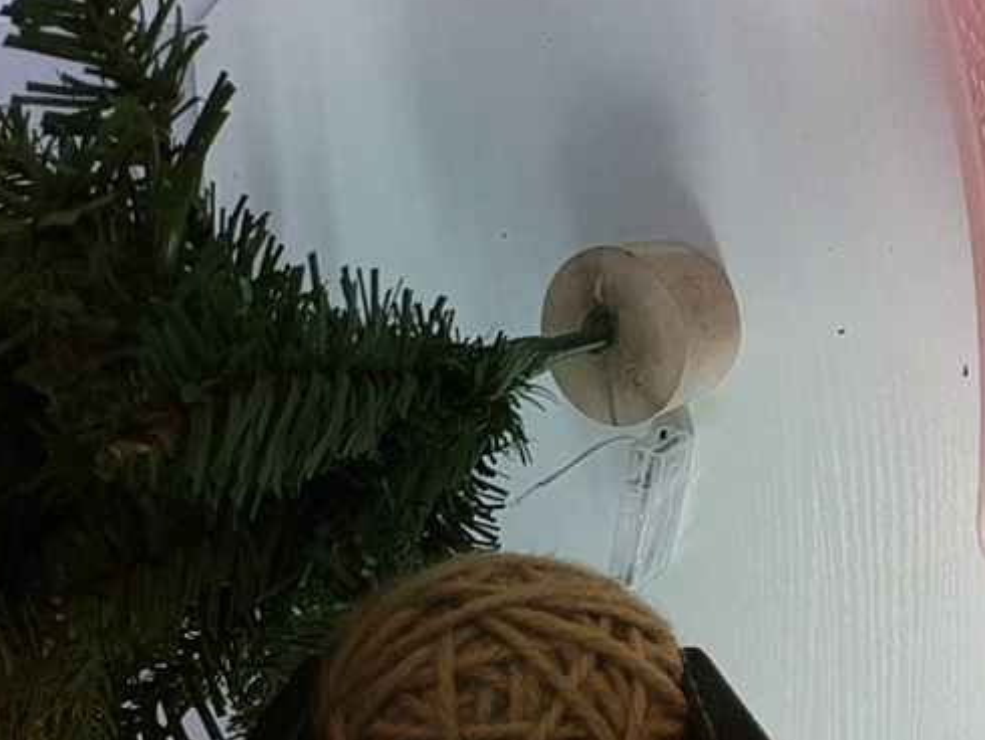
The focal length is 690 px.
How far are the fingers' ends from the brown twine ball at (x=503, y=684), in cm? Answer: 3.0 centimeters
